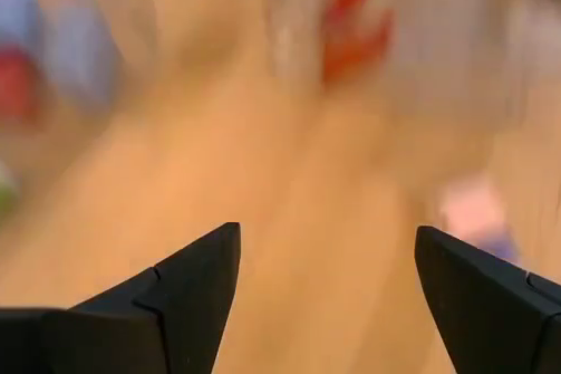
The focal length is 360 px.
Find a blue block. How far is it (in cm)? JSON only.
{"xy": [83, 63], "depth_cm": 30.4}
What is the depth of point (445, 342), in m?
0.09
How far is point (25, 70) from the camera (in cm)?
26.8
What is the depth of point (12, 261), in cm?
24.3
